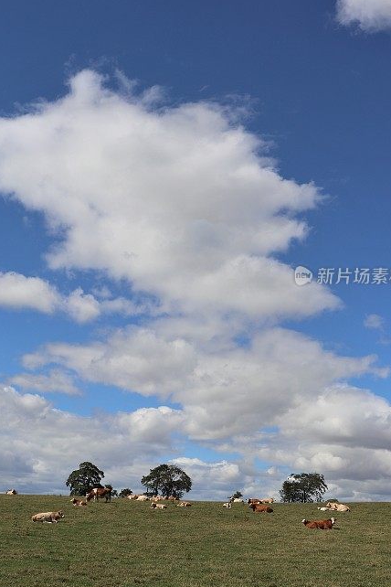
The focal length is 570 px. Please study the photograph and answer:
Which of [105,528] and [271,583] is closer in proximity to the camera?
[271,583]

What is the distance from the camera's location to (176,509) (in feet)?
171

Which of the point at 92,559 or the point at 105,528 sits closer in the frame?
the point at 92,559

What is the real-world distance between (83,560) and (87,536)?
861cm

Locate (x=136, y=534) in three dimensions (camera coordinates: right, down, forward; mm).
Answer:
(-3671, 15014, 35800)

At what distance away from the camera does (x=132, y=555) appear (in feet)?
92.3

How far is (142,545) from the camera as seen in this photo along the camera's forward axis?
31463 mm

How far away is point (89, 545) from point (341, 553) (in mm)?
13298

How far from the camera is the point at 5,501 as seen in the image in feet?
180

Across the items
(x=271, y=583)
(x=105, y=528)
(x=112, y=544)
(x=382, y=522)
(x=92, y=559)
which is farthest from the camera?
(x=382, y=522)

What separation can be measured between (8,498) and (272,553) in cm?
3761

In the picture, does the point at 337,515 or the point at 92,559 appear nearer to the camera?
the point at 92,559

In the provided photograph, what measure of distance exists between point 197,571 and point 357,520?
86.3 ft

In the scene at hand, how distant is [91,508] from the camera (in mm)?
49635

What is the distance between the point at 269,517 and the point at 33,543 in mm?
23624

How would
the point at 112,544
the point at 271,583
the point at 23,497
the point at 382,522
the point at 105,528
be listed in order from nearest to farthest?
the point at 271,583, the point at 112,544, the point at 105,528, the point at 382,522, the point at 23,497

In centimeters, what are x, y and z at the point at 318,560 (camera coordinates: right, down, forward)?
(595, 1292, 2789)

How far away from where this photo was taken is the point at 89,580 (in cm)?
2228

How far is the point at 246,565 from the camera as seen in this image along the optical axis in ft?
86.8

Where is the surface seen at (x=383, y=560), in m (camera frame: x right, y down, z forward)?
(9.27, 13.21, 28.42)

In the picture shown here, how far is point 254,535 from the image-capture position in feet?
121

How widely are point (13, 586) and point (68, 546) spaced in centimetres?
982

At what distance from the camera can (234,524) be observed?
4253 cm
